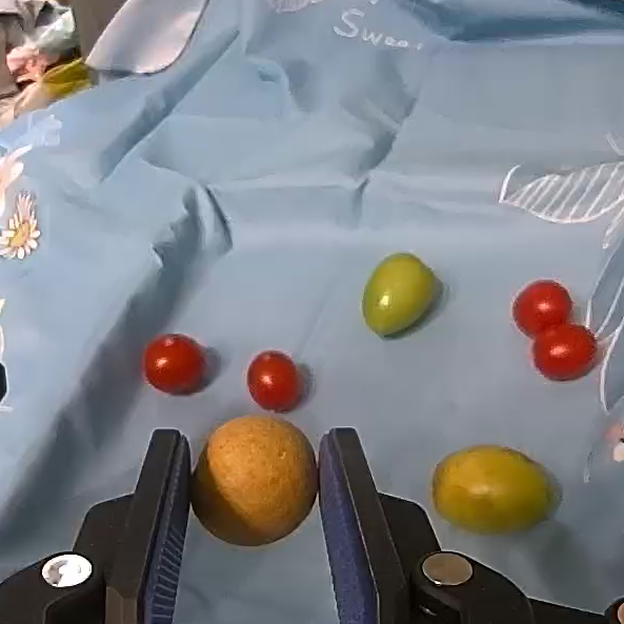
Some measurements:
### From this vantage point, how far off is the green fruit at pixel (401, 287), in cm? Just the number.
31

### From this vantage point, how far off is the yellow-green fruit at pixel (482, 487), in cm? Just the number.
22

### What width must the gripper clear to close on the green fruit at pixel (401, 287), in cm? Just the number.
4

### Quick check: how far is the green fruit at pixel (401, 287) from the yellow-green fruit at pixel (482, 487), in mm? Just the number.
119

